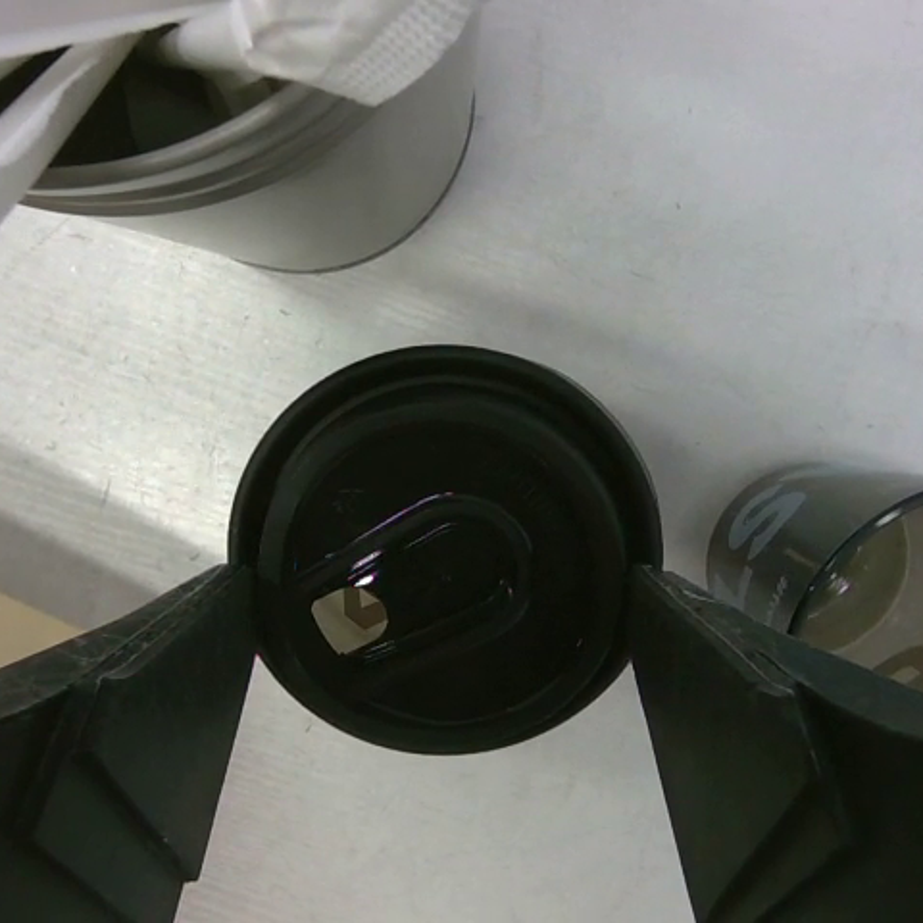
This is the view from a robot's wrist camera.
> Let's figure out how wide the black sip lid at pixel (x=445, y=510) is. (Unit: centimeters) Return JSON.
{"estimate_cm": 8.1}
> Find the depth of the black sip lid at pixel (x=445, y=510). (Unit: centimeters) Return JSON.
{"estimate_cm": 14.5}
